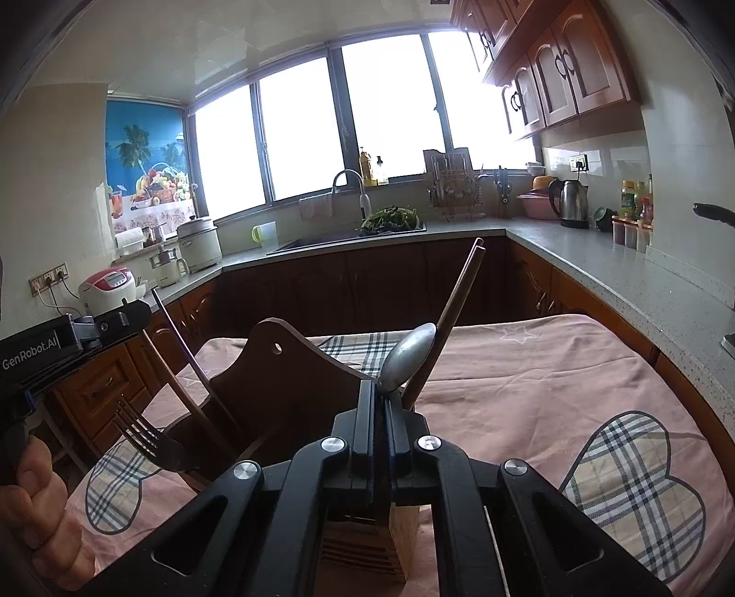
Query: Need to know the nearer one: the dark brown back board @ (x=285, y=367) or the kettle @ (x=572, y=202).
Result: the dark brown back board
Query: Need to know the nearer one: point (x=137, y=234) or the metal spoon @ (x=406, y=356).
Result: the metal spoon @ (x=406, y=356)
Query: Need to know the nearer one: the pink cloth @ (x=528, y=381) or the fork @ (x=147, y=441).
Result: the fork
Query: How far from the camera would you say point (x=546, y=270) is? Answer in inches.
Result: 28.2 in
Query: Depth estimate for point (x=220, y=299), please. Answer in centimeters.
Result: 135.0 cm
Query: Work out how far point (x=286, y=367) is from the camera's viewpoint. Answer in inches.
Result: 5.8 in
